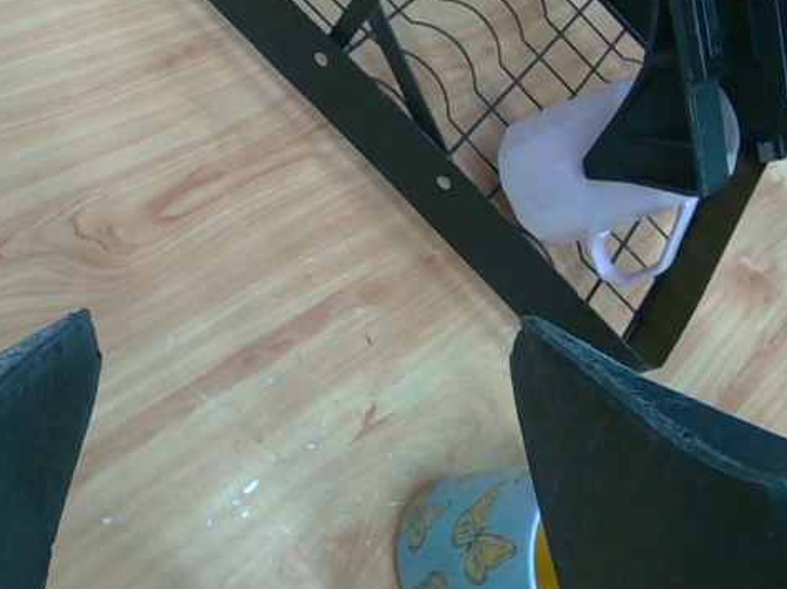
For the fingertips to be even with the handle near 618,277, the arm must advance 18.6 cm.
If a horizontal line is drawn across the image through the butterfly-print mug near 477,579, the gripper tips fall above it.
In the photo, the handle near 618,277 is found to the right of the gripper.
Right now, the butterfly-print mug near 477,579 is 20.6 cm from the gripper tips.
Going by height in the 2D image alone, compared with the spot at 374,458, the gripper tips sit higher.
